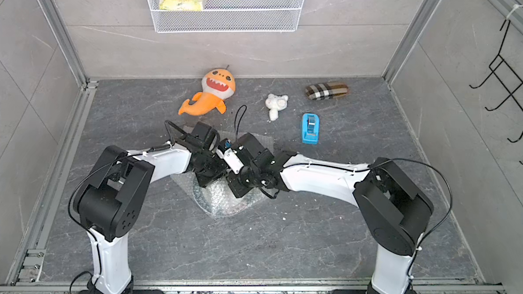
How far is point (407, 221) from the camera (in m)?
0.490
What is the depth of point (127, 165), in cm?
56.2
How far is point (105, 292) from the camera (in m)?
0.635
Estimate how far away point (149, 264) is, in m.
0.815
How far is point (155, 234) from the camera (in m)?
0.864
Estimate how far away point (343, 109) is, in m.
1.139
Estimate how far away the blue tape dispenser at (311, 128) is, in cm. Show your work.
Opposite edges: (311, 112), (311, 145)
Real span: about 10.9 cm
Span in pixels = 145 - 112 = 33 px
Focal length: about 320 px
Distance from the camera = focal length * real span / span in pixels = 320 * 10.9 / 33 = 105.7 cm
